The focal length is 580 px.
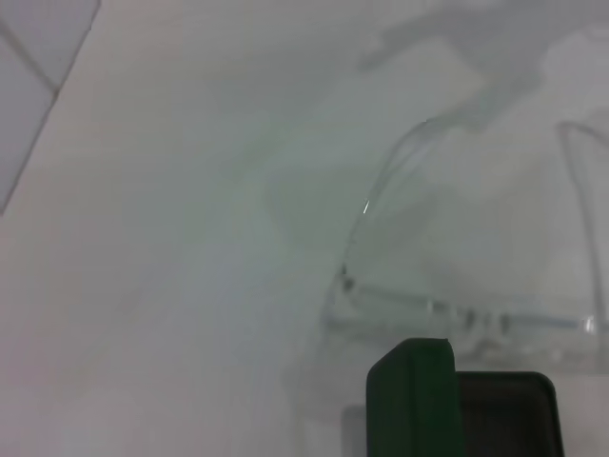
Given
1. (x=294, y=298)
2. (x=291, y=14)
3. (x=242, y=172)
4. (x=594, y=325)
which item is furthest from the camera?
(x=291, y=14)

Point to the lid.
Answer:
(411,398)

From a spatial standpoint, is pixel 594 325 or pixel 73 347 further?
pixel 73 347

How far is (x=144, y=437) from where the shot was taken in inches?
12.42

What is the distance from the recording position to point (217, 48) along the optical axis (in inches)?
17.30

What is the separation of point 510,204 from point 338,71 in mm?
152

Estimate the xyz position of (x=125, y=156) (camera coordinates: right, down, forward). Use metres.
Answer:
(-0.122, -0.053, 0.410)

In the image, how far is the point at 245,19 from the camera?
447 mm

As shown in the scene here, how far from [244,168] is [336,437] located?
18.0 centimetres

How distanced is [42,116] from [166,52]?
0.341 feet

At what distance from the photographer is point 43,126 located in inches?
17.28

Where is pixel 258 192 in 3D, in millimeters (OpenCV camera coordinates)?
(-26, -25, 371)

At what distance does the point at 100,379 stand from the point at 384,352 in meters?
0.164

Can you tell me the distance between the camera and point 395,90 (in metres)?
0.383

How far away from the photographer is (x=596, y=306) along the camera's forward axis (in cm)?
29.3

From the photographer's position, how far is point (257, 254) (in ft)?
1.149

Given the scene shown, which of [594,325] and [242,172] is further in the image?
[242,172]

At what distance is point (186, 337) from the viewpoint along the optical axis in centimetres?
33.6
